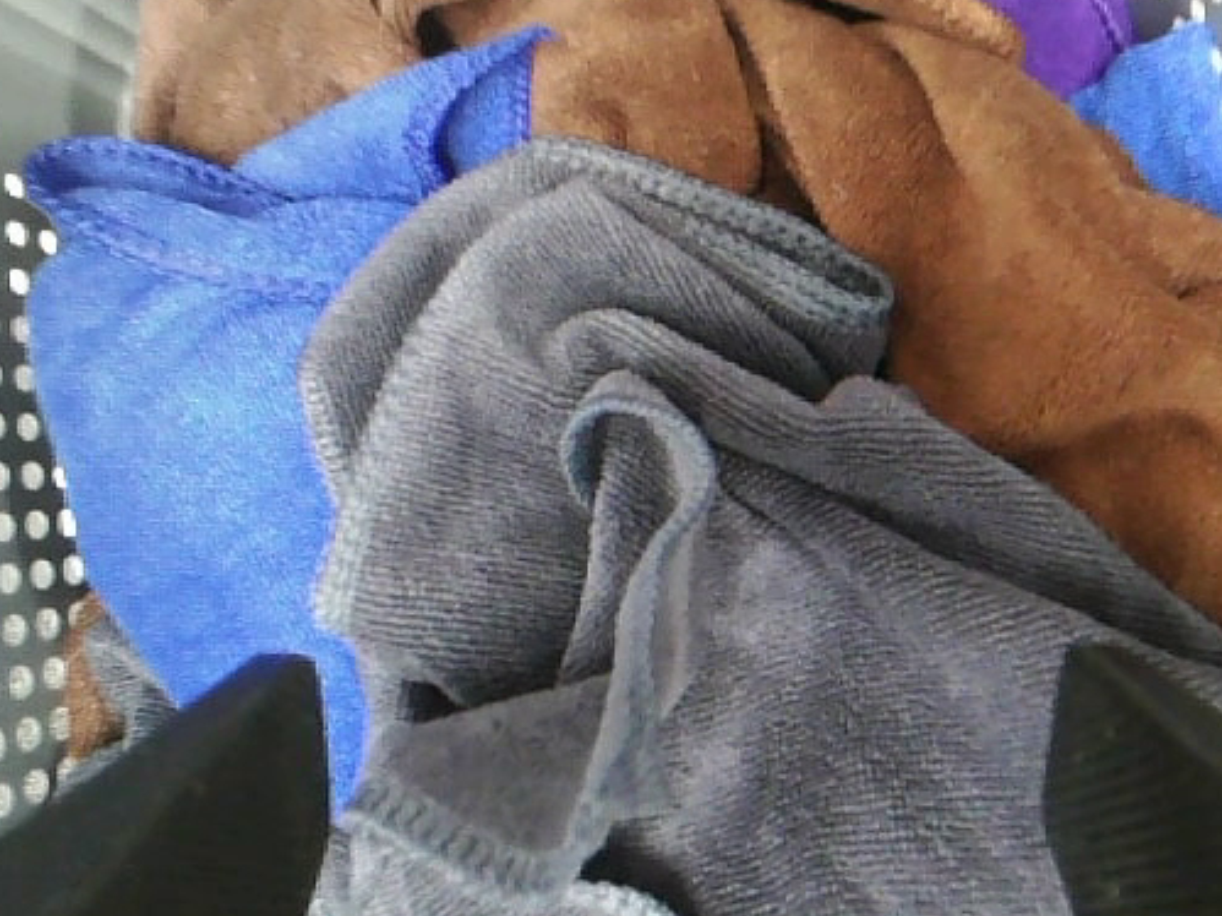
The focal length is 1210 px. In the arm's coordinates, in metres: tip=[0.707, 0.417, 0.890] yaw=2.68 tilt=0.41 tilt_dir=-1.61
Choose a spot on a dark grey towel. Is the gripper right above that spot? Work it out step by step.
Dark grey towel: at (713, 630)
Where the gripper would land: (755, 619)
Offset right in the image: about -0.007 m
Offset up in the image: about -0.001 m
Image right, in the arm's axes = (cos(yaw), sin(yaw)) = (cos(2.68), sin(2.68)) = (-0.895, 0.445)
Image up, in the arm's axes = (-sin(yaw), cos(yaw)) = (-0.445, -0.895)
Move = offset right * image right + offset up * image up = -0.007 * (-0.895, 0.445) + (-0.001) * (-0.445, -0.895) = (0.007, -0.002) m
Target = tip + move = (0.707, 0.417) + (0.007, -0.002) = (0.714, 0.415) m
Distance to move = sqrt(0.007^2 + (-0.002)^2) = 0.007 m
Lined up (within 0.02 m)? 0.007 < 0.02, so yes
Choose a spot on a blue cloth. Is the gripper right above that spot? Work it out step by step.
Blue cloth: at (189, 282)
Where the gripper would land: (755, 619)
Offset right in the image: about -0.105 m
Offset up in the image: about 0.056 m
Image right, in the arm's axes = (cos(yaw), sin(yaw)) = (cos(2.68), sin(2.68)) = (-0.895, 0.445)
Image up, in the arm's axes = (-sin(yaw), cos(yaw)) = (-0.445, -0.895)
Move = offset right * image right + offset up * image up = -0.105 * (-0.895, 0.445) + 0.056 * (-0.445, -0.895) = (0.069, -0.097) m
Target = tip + move = (0.707, 0.417) + (0.069, -0.097) = (0.776, 0.320) m
Distance to move = sqrt(0.069^2 + (-0.097)^2) = 0.119 m
Lined up (within 0.02 m)? 0.119 >= 0.02, so no
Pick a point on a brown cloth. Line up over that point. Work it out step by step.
Brown cloth: at (1159, 356)
Where the gripper would land: (755, 619)
Offset right in the image: about 0.060 m
Offset up in the image: about 0.043 m
Image right, in the arm's axes = (cos(yaw), sin(yaw)) = (cos(2.68), sin(2.68)) = (-0.895, 0.445)
Image up, in the arm's axes = (-sin(yaw), cos(yaw)) = (-0.445, -0.895)
Move = offset right * image right + offset up * image up = 0.060 * (-0.895, 0.445) + 0.043 * (-0.445, -0.895) = (-0.073, -0.012) m
Target = tip + move = (0.707, 0.417) + (-0.073, -0.012) = (0.634, 0.405) m
Distance to move = sqrt((-0.073)^2 + (-0.012)^2) = 0.074 m
Lined up before moving (within 0.02 m)? 0.074 >= 0.02, so no
